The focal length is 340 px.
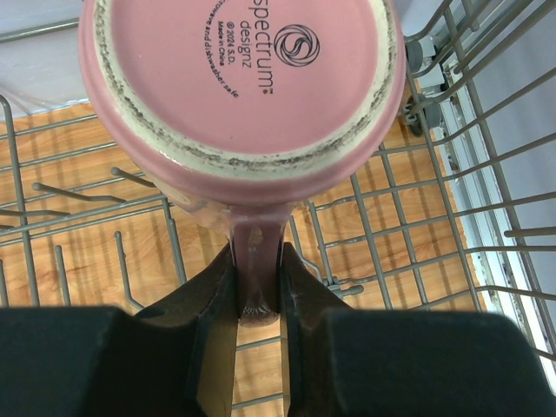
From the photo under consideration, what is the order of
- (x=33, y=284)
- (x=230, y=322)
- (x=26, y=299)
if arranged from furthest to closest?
1. (x=26, y=299)
2. (x=33, y=284)
3. (x=230, y=322)

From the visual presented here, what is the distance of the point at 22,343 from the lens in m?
0.03

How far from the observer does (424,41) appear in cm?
28.8

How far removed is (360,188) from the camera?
290 mm

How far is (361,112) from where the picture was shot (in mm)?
81

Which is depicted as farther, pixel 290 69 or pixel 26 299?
pixel 26 299

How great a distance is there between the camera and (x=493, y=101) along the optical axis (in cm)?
29.6

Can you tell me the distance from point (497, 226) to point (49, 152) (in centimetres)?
38.4

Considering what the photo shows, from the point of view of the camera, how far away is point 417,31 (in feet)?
0.94

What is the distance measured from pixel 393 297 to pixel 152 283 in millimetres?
203

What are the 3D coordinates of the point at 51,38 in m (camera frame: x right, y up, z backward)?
(-0.145, 0.108, -0.216)

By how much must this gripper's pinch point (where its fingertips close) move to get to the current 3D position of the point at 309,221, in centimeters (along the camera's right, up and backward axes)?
(3.5, 0.7, -13.8)

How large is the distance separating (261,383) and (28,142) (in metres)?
0.29

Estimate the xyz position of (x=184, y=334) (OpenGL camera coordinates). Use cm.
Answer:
(-1.2, -1.6, -4.3)

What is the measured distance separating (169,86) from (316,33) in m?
0.04

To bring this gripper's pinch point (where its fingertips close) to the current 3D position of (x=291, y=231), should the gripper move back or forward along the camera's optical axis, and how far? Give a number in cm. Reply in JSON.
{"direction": "forward", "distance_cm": 13.5}

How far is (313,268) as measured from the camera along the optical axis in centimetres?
27.6

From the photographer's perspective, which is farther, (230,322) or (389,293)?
(389,293)

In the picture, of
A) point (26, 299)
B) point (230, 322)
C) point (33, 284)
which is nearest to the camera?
point (230, 322)

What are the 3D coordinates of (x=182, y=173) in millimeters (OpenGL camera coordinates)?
(-21, 7, -76)

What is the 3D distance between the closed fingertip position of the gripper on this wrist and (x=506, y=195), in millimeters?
172

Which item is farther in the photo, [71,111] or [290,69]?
[71,111]

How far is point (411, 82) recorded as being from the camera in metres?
0.27

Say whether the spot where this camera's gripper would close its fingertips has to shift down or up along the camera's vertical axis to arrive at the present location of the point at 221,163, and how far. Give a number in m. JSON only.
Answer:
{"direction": "up", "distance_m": 0.029}

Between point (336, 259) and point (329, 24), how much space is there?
0.23 metres

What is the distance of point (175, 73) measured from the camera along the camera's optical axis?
0.08m

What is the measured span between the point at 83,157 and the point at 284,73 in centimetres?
27.4
